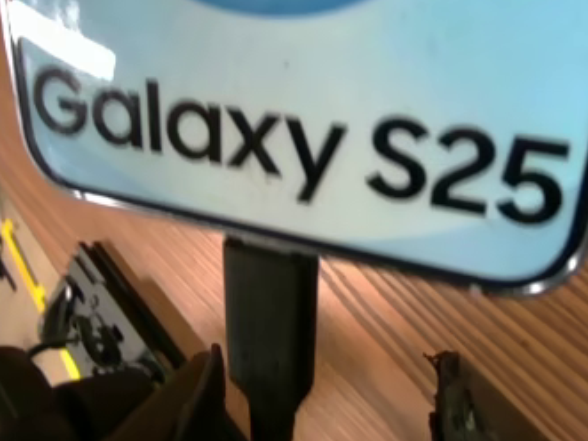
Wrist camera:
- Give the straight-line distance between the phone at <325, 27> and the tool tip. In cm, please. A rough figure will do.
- 6 centimetres
